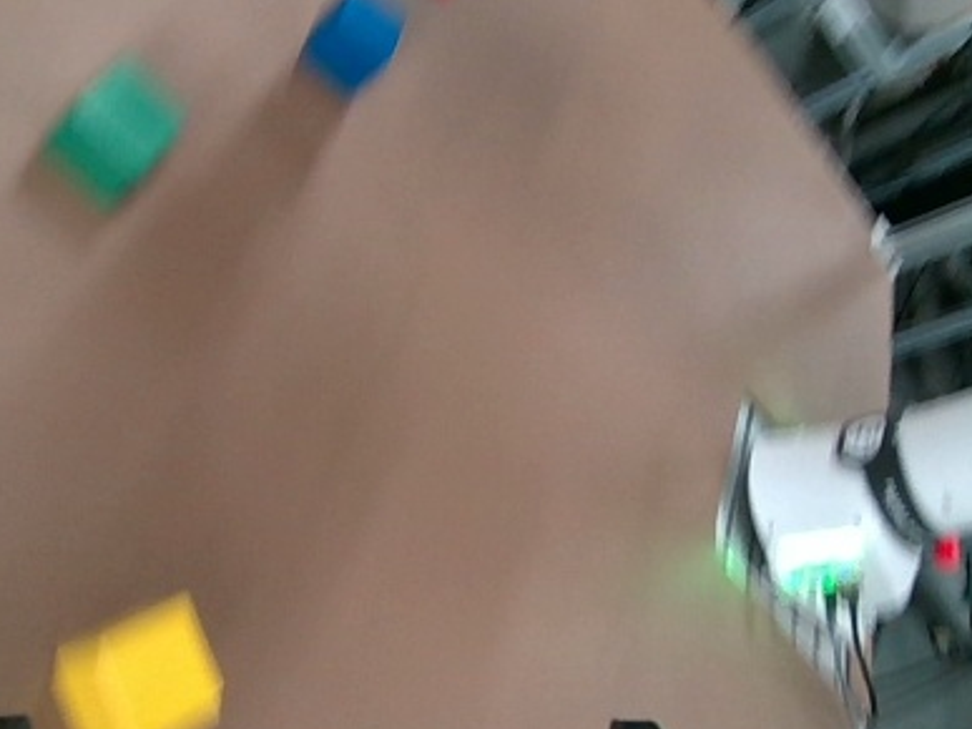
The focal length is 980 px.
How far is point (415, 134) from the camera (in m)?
0.780
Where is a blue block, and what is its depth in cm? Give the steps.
Position in the image: (355, 43)
Opposite edges: (327, 11), (387, 65)
Apparent size = √((387 − 327)² + (65 − 11)²) = 81 px
Physical size ≈ 5.6 cm
Depth = focal length × physical size / apparent size = 980 × 5.6 / 81 = 67.8 cm
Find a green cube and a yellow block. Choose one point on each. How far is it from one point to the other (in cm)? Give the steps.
Green cube: at (114, 134), depth ≈ 51.7 cm
Yellow block: at (136, 685), depth ≈ 43.5 cm
Gap in the image plane ≈ 26.9 cm
Depth gap = 51.7 − 43.5 = 8.2 cm
Total distance = √(gap in the image plane² + depth gap²) = √(26.9² + 8.2²) = 28.1 cm
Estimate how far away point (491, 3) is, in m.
0.929
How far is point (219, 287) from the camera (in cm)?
59.7
